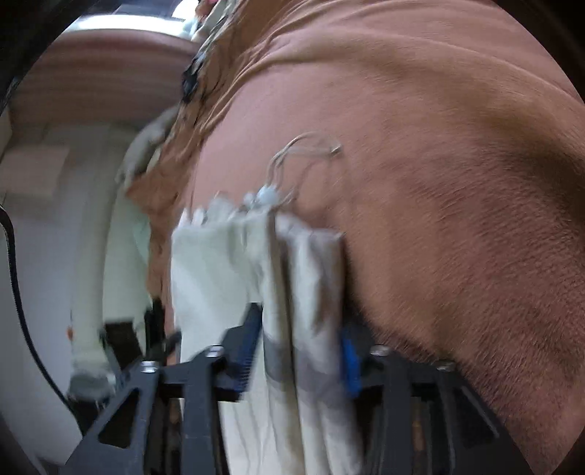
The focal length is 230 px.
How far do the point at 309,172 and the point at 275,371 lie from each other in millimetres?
118

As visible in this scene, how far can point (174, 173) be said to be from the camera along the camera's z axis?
762 millimetres

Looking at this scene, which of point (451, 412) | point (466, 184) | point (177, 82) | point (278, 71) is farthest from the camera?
point (177, 82)

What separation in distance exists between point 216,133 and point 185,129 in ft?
1.290

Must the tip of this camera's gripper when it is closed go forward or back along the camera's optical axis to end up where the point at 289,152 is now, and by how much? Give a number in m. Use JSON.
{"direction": "forward", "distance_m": 0.032}

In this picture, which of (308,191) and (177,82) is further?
(177,82)

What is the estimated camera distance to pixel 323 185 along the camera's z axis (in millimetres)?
127

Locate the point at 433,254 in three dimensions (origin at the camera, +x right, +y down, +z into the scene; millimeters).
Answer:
(53, 1, 75)

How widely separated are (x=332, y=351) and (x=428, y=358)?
0.134 feet

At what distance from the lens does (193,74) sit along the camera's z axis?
1.636 ft

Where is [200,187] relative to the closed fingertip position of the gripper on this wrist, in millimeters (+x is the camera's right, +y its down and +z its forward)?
(-197, -172, 298)

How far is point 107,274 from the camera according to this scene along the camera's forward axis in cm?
106.3

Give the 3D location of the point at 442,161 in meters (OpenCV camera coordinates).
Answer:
(0.060, -0.037, 0.072)

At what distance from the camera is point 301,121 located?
15.2cm

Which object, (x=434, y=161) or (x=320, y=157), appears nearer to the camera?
(x=434, y=161)

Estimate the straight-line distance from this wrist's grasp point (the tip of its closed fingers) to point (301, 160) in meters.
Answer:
0.102

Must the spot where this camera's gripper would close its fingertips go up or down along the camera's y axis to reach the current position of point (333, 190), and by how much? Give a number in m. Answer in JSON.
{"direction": "up", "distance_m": 0.071}

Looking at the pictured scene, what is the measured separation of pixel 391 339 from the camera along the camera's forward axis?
0.085 m

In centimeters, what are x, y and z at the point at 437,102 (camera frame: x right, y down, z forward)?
(6.5, -6.8, 7.0)

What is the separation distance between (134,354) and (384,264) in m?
0.388

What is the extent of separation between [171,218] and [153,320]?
0.436 metres

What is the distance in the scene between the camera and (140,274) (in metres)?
1.166

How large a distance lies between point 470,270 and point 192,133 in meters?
0.790

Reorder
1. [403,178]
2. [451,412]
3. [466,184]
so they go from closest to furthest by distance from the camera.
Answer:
[451,412]
[466,184]
[403,178]

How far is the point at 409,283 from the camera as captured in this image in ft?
0.270

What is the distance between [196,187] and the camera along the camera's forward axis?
47.3cm
